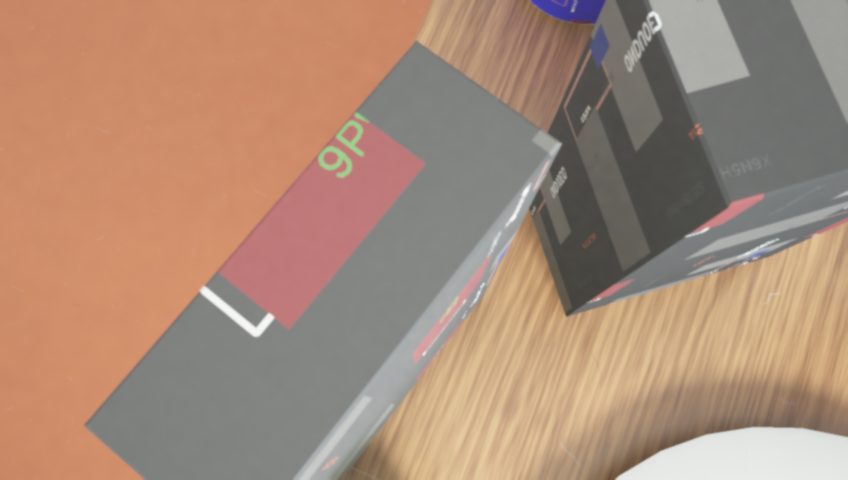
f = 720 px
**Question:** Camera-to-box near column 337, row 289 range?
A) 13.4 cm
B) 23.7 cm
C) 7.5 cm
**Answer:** A)

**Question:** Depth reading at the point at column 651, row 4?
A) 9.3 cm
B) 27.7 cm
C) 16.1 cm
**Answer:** C)

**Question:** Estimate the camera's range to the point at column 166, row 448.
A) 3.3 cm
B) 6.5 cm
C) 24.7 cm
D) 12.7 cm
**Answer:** D)

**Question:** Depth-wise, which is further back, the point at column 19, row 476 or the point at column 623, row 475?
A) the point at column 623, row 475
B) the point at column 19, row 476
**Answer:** B)

